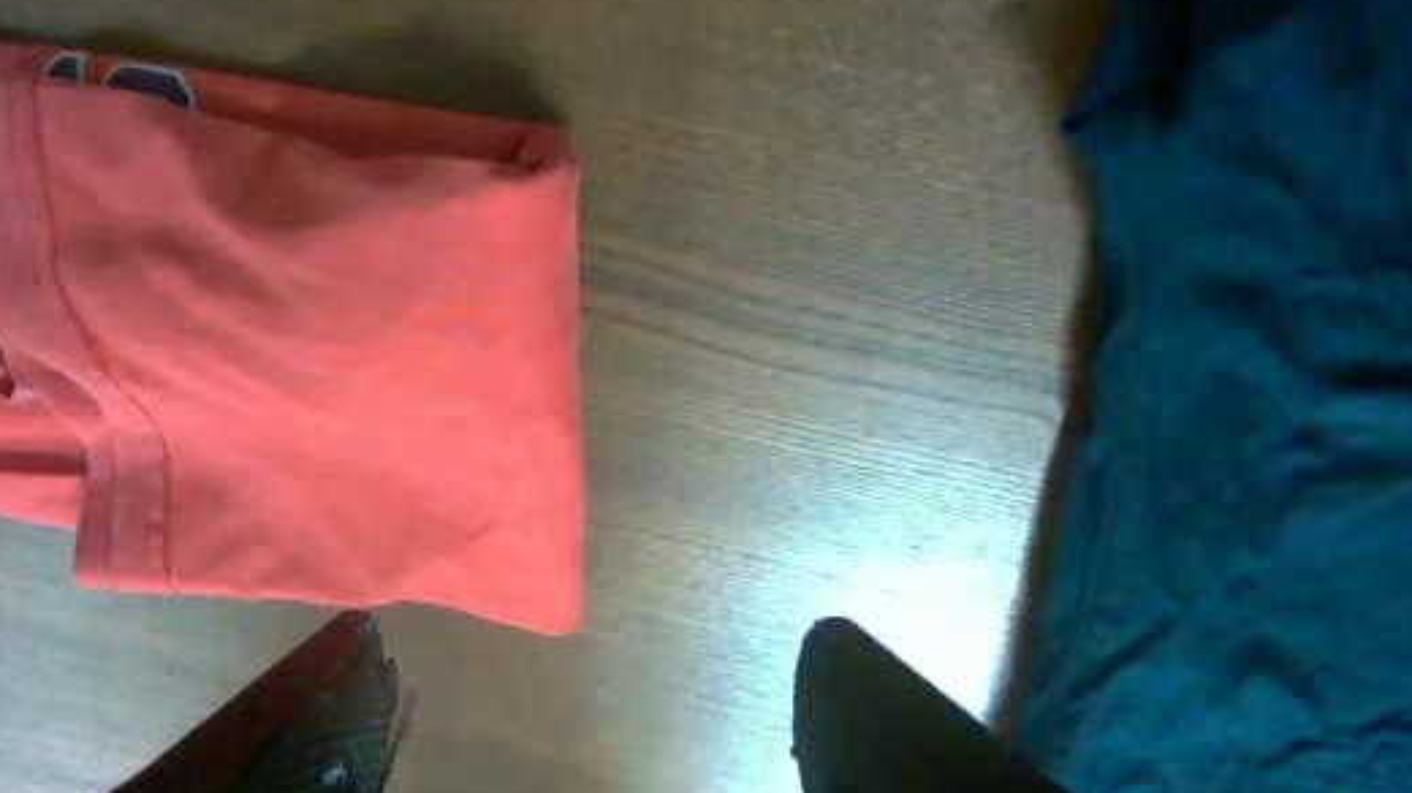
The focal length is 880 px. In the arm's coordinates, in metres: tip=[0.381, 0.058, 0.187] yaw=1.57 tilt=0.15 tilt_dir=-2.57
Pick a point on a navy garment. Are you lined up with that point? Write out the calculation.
Navy garment: at (1245, 696)
Spot straight below the gripper: (644, 262)
Offset right in the picture ≈ 0.197 m
Offset up in the picture ≈ -0.132 m
Picture right, in the arm's axes = (cos(yaw), sin(yaw)) = (cos(1.57), sin(1.57)) = (0.001, 1.000)
Picture up, in the arm's axes = (-sin(yaw), cos(yaw)) = (-1.000, 0.001)
Move = offset right · picture right + offset up · picture up = 0.197 · (0.001, 1.000) + (-0.132) · (-1.000, 0.001) = (0.132, 0.197) m
New position = tip + move = (0.381, 0.058) + (0.132, 0.197) = (0.513, 0.255) m
Length of the move = √(0.132² + 0.197²) = 0.237 m
Lined up (within 0.02 m)? 0.237 ≥ 0.02, so no
